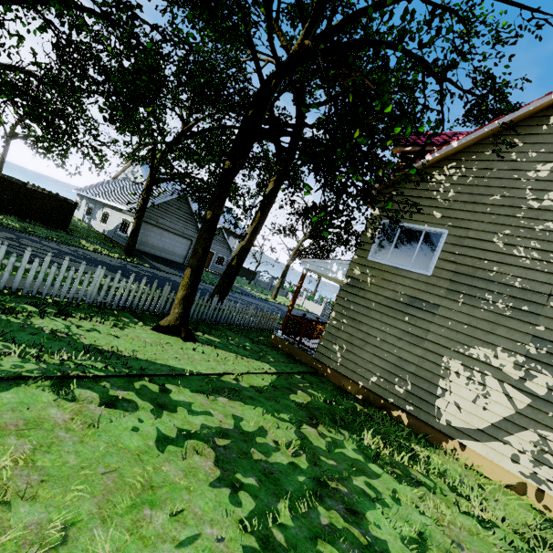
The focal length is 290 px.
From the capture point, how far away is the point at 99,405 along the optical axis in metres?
3.90

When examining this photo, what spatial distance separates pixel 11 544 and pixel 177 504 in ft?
4.01

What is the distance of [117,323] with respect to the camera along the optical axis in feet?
23.3

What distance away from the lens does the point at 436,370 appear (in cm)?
762

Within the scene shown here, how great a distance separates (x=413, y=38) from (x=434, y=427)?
1176 centimetres

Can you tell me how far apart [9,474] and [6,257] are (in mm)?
8989

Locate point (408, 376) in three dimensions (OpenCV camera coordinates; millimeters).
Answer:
(3642, 2767, 7989)

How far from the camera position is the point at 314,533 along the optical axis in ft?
10.4

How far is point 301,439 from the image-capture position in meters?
5.02

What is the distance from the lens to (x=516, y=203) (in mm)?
7436

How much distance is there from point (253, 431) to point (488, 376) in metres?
5.92

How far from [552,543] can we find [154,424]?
654 cm

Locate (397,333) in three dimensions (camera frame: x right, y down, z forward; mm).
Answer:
(3522, 1670, 8440)

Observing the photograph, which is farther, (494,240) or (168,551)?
(494,240)

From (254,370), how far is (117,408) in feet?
12.7

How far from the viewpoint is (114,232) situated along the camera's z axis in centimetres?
2539

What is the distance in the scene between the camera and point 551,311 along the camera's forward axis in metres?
6.54

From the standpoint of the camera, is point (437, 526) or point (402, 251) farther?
point (402, 251)

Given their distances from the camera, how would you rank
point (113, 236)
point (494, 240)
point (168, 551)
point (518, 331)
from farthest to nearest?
point (113, 236) > point (494, 240) > point (518, 331) > point (168, 551)

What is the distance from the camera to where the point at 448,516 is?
169 inches

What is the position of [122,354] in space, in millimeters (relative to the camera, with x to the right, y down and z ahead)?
(-2911, 1486, 5549)

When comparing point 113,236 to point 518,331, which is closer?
point 518,331

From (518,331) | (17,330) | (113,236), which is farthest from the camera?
(113,236)
